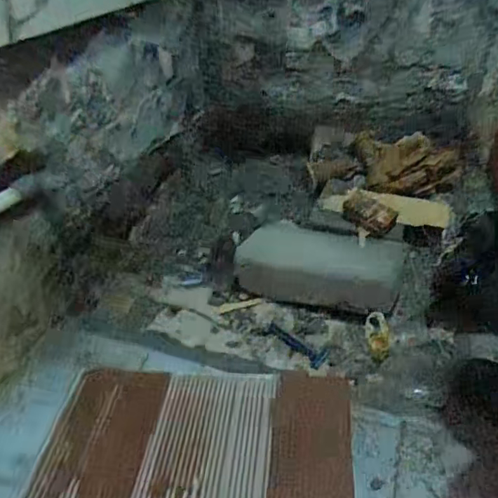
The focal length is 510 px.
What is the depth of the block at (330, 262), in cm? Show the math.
Edge pixels: (235, 252), (402, 283)
Actual span ≈ 33.5 cm
Span in pixels = √((402 - 235)² + (283 - 252)²) = 170 px
Depth = focal length · actual span / span in pixels = 510 · 33.5 / 170 = 100.5 cm
